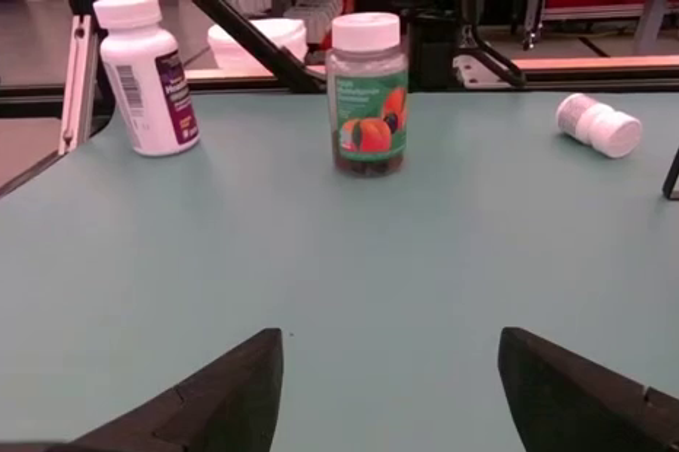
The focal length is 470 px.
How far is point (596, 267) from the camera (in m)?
0.282
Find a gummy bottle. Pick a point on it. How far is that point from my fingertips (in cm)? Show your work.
Where the fingertips would meet: pixel (389, 347), depth ≈ 10.9 cm
Gummy bottle: pixel (367, 94), depth ≈ 33.8 cm
Forward = object depth - fingertip depth = 33.8 - 10.9 = 22.9 cm
Right of the fingertips ≈ 0.7 cm
Down from the fingertips ≈ -14.2 cm
Total distance = sqrt(forward^2 + right^2 + down^2) = sqrt(22.9^2 + 0.7^2 + (-14.2)^2) = 27.0 cm
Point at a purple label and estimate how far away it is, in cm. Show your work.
Pixel: (179, 99)
Edges: (167, 56), (189, 141)
Size in pixels = sqrt((189 - 167)^2 + (141 - 56)^2) = 88 px
Real size ≈ 7.4 cm
Depth = focal length * real size / size in pixels = 470 * 7.4 / 88 = 39.5 cm
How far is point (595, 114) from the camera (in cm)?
39.3
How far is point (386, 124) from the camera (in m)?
0.352
